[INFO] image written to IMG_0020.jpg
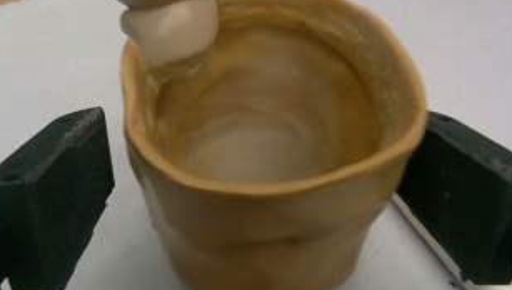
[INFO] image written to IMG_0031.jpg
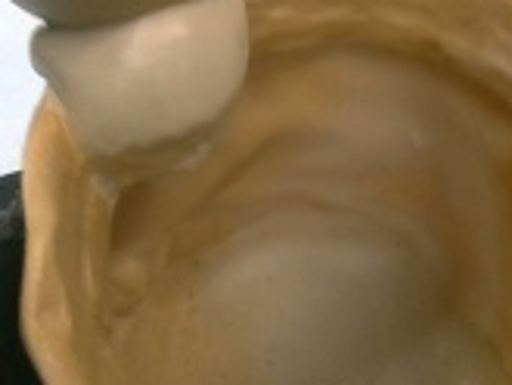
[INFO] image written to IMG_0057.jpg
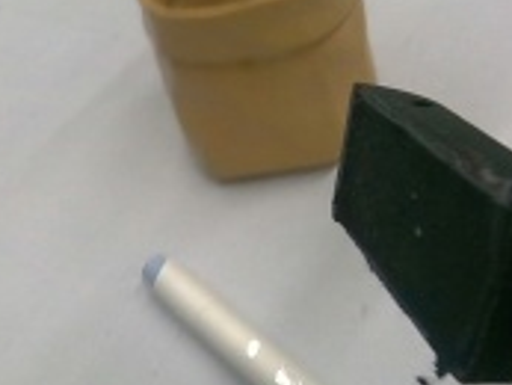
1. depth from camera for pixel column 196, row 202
235 mm
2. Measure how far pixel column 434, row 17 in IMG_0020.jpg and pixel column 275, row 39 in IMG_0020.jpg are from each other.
190 mm
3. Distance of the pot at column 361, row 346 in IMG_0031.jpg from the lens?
117 mm
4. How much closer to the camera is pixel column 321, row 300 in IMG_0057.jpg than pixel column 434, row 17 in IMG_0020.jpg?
45 mm
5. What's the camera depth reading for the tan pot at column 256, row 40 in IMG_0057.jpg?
183 mm
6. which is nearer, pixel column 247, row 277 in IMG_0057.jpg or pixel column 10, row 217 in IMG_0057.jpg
pixel column 247, row 277 in IMG_0057.jpg
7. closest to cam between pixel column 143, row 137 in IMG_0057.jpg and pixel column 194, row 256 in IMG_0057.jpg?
pixel column 194, row 256 in IMG_0057.jpg
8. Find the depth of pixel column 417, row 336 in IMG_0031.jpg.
115 mm
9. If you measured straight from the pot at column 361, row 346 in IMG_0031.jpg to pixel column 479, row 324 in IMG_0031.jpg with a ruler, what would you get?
21 mm
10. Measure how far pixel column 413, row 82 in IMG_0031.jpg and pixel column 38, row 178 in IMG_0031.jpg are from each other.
54 mm
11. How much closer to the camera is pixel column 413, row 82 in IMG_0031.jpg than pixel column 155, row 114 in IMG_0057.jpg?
171 mm
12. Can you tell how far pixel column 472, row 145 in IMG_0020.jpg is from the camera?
81 mm
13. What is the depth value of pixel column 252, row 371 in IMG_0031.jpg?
114 mm
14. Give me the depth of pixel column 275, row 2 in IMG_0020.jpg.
99 mm
